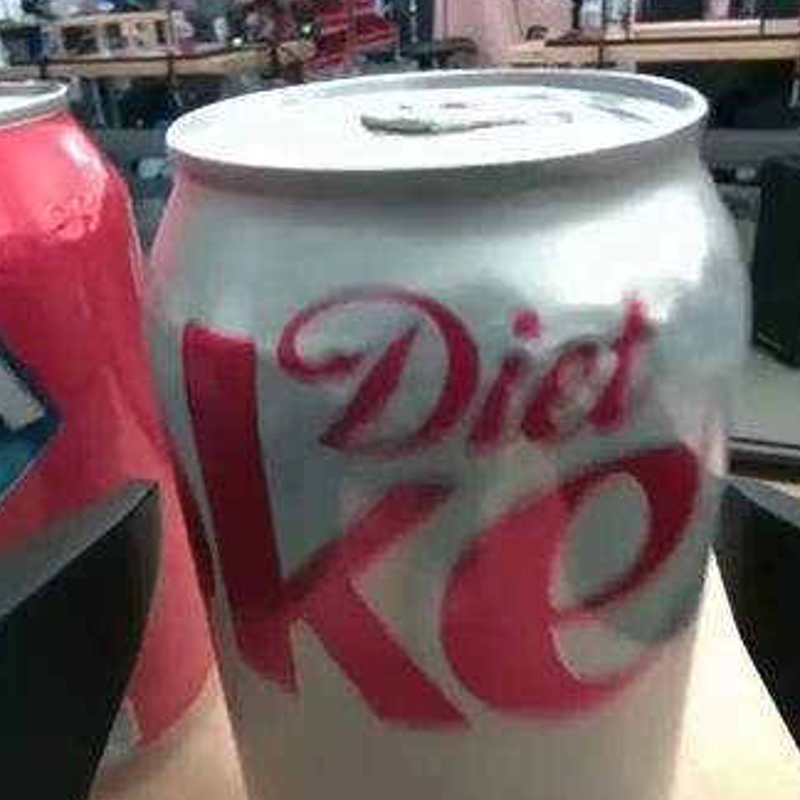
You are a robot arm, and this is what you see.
As shown by the wrist cam, the gripper reaches the canned beverage at [450, 307] in aim by moving up.
